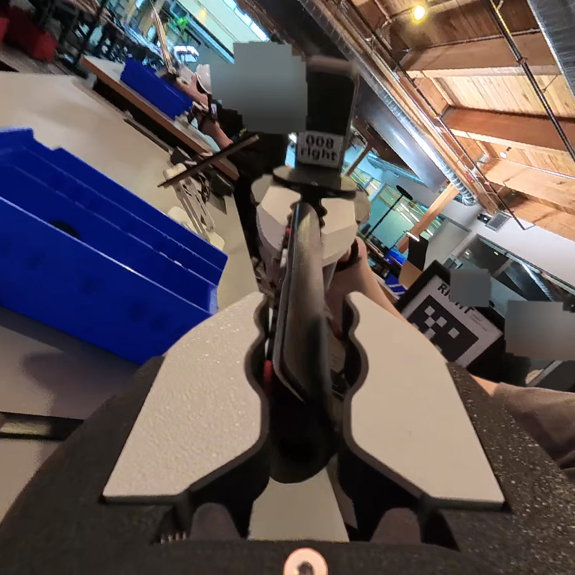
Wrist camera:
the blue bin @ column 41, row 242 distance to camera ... 32.2 cm
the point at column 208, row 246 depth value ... 55.9 cm
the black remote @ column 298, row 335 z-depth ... 11.2 cm
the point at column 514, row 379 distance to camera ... 125.8 cm
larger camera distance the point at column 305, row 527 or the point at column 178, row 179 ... the point at column 178, row 179
